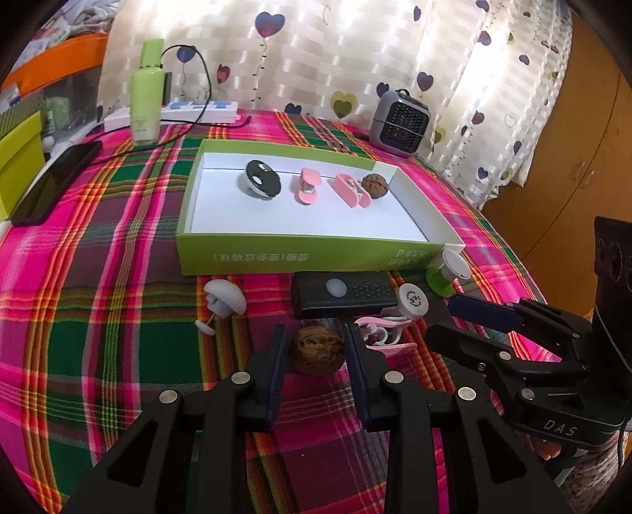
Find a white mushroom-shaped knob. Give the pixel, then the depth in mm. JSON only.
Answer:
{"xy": [225, 303], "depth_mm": 117}

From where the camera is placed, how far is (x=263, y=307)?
0.476ft

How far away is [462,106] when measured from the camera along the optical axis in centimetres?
53.2

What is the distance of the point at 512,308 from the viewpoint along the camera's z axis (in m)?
0.13

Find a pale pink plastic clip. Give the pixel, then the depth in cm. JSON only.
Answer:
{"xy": [385, 336], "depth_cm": 14.1}

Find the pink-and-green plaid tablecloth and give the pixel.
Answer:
(99, 277)

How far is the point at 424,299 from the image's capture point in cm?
16.3

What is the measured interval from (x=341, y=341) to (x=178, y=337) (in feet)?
0.29

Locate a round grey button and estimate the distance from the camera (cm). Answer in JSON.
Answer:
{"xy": [335, 287], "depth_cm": 14.3}

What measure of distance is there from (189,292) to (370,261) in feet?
0.42

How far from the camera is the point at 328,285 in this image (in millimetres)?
142

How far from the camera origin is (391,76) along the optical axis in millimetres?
464

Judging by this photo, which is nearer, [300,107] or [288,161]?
[288,161]

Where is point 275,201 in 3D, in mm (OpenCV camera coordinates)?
(-38, -62, 217)

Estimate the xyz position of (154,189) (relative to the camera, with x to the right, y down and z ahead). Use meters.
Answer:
(-0.153, -0.075, 0.186)

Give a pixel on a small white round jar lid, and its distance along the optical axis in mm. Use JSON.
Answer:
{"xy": [412, 303], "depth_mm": 157}

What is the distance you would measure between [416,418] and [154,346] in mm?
129

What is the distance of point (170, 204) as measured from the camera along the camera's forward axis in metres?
0.18

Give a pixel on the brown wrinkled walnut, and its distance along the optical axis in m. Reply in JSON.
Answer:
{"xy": [316, 350], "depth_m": 0.107}

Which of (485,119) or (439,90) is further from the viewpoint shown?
(485,119)

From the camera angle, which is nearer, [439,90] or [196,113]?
[196,113]

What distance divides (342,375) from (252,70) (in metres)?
0.57

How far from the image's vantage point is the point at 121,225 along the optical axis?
0.15 m
